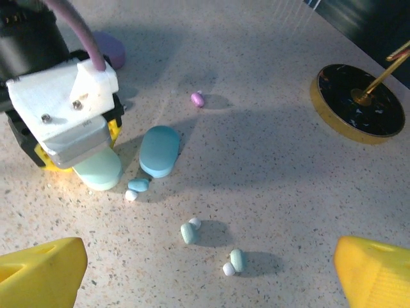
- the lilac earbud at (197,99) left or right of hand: Left
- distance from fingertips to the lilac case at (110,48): 32.6 cm
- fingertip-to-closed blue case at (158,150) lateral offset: Left by 5.3 cm
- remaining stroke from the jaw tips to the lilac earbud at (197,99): 26.8 cm
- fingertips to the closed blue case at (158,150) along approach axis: 17.6 cm
